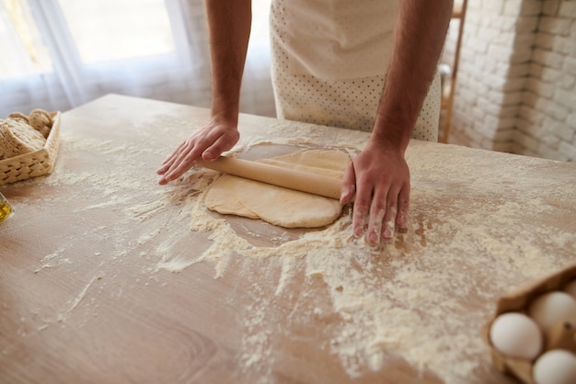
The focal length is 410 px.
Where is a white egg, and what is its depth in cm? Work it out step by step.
Location: (516, 335)
Endpoints: (492, 323), (541, 349)
Apparent span = √((541 - 492)² + (349 - 323)²) = 55 px
Real span ≈ 5.2 cm
Depth = focal length × real span / apparent span = 410 × 5.2 / 55 = 38.8 cm
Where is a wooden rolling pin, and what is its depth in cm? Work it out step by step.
Location: (277, 176)
Endpoints: (196, 162), (339, 189)
Apparent span = √((339 - 196)² + (189 - 162)²) = 146 px
Real span ≈ 25.1 cm
Depth = focal length × real span / apparent span = 410 × 25.1 / 146 = 70.5 cm
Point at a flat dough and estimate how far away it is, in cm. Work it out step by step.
Location: (280, 196)
Endpoints: (206, 205), (342, 175)
Apparent span = √((342 - 206)² + (205 - 175)²) = 139 px
Real span ≈ 23.3 cm
Depth = focal length × real span / apparent span = 410 × 23.3 / 139 = 68.7 cm
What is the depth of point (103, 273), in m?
0.566
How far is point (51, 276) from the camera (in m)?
0.570
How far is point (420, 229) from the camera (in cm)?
58.3
